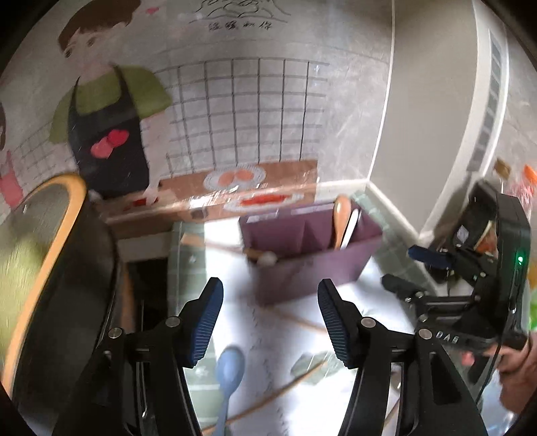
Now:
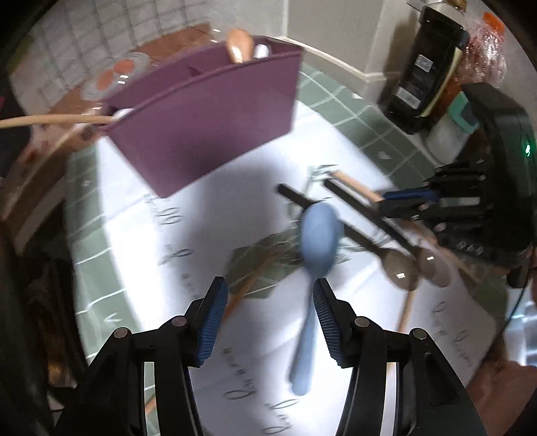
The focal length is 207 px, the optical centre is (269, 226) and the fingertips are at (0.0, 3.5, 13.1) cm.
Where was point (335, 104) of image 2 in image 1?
[392, 257]
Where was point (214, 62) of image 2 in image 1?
[322, 222]
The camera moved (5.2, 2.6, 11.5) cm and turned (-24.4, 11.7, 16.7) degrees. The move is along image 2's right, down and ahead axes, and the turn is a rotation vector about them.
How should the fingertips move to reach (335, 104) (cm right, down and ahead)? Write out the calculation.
In image 1: (392, 257)
Lens distortion: too large to triangulate
Depth ≈ 25.0 cm
Right of the camera ≈ 9.6 cm
Down from the camera ≈ -17.7 cm
From the fingertips = (right, down, depth) − fingertips = (9.6, -17.7, 25.0) − (0.0, 3.5, 13.1) = (9.6, -21.2, 11.9) cm
Between the fingers? no
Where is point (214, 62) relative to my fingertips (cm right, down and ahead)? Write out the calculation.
In image 1: (322, 222)
Lens distortion: too large to triangulate
Depth ≈ 16.1 cm
Right of the camera ≈ -5.8 cm
Down from the camera ≈ -17.2 cm
From the fingertips = (right, down, depth) − fingertips = (-5.8, -17.2, 16.1) − (0.0, 3.5, 13.1) = (-5.8, -20.7, 3.0) cm
Between the fingers? no
